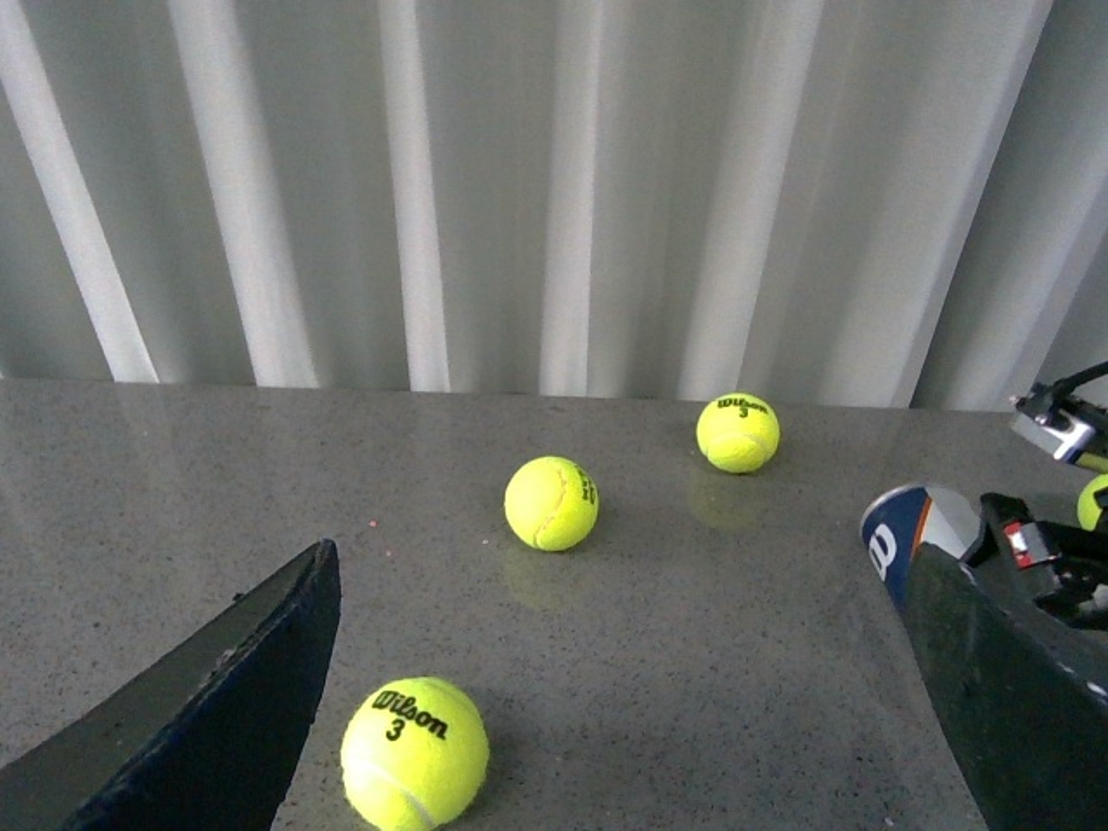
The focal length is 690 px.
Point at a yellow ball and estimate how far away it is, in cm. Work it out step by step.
Pixel: (412, 753)
Opposite edges: (341, 753), (489, 753)
Apparent size = 489 - 341 = 148 px
Real size ≈ 6.8 cm
Depth = focal length * real size / apparent size = 690 * 6.8 / 148 = 31.7 cm
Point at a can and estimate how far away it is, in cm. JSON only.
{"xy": [913, 515], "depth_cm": 43.8}
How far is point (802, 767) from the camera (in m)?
0.37
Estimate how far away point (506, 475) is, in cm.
58.6
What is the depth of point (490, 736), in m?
0.37
